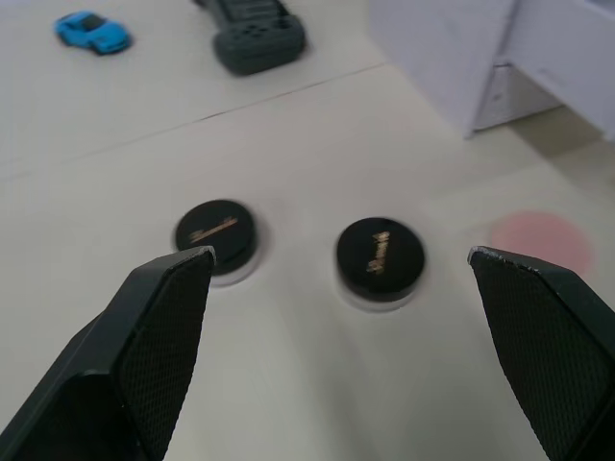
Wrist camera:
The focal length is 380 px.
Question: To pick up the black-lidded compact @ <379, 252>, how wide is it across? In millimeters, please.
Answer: 50 mm

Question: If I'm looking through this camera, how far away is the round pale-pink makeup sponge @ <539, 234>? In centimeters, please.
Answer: 23.3 cm

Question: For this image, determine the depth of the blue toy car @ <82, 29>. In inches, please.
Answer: 16.2 in

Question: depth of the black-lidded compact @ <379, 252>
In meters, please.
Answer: 0.218 m

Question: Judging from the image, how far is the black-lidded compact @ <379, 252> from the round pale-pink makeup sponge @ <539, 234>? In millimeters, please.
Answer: 105 mm

